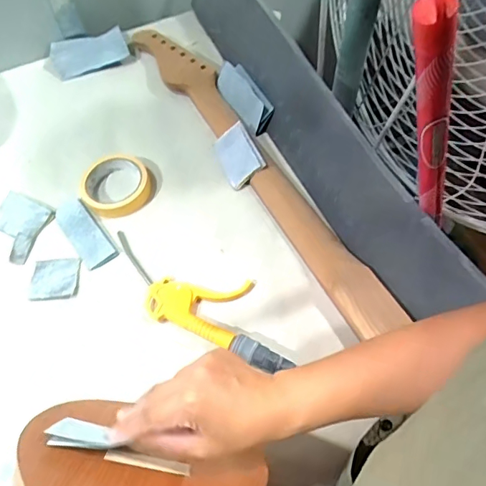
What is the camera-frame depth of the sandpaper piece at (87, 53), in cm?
78.4
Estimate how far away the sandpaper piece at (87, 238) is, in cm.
61.3
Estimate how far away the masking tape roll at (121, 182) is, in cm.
64.2
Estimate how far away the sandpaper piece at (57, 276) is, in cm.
58.5
